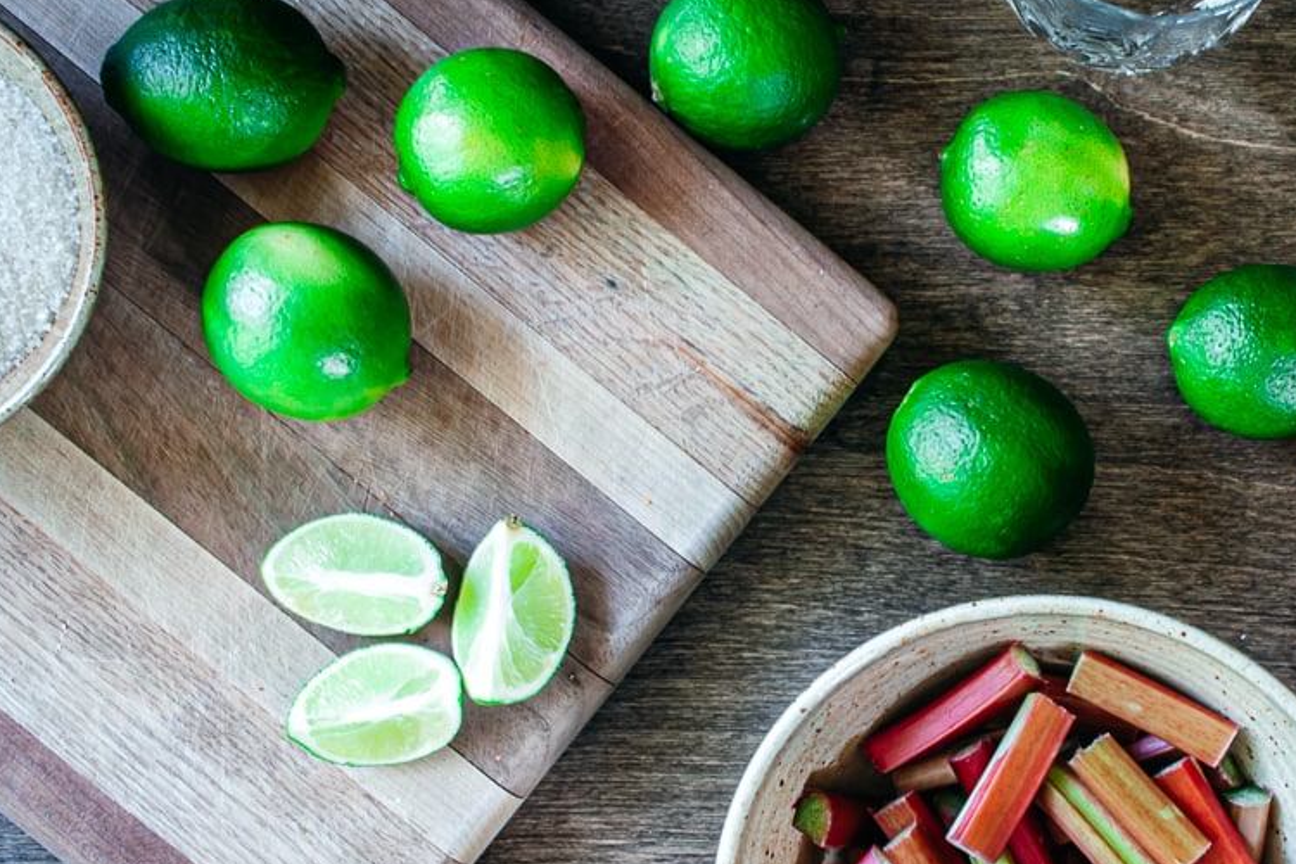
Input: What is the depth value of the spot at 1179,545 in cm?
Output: 50.2 cm or so.
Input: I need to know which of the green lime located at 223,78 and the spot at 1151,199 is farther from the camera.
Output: Looks like the spot at 1151,199.
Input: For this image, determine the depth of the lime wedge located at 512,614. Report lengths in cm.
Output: That's 46.8 cm.
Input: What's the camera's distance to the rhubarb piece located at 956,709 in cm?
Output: That's 46.8 cm.
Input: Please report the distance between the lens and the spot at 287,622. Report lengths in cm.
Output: The depth is 47.9 cm.
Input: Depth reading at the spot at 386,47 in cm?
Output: Its depth is about 47.2 cm.
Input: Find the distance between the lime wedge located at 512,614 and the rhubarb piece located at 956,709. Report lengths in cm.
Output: Approximately 11.6 cm.
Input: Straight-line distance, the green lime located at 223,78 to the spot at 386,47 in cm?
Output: Roughly 5.1 cm.
